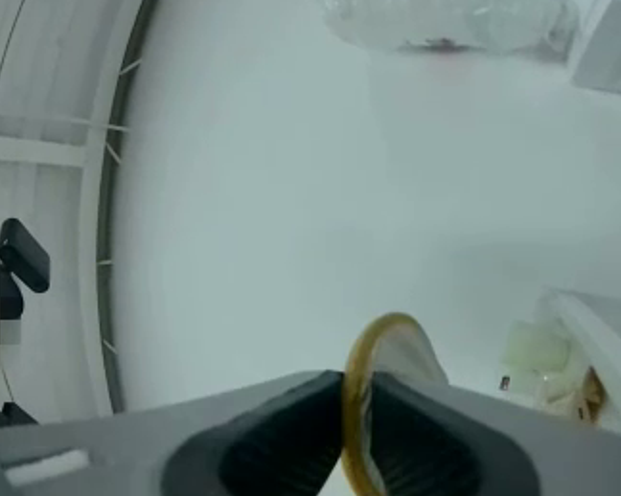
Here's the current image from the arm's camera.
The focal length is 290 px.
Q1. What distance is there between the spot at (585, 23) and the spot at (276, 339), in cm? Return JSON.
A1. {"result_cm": 95.3}

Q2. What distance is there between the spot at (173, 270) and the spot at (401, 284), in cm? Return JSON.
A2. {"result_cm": 88.9}

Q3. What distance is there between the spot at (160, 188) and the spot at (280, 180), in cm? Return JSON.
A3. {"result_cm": 66.1}

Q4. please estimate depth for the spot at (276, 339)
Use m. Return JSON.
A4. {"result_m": 0.814}

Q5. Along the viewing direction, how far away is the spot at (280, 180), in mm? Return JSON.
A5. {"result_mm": 767}

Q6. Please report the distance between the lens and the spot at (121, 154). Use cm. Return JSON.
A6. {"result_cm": 139.1}

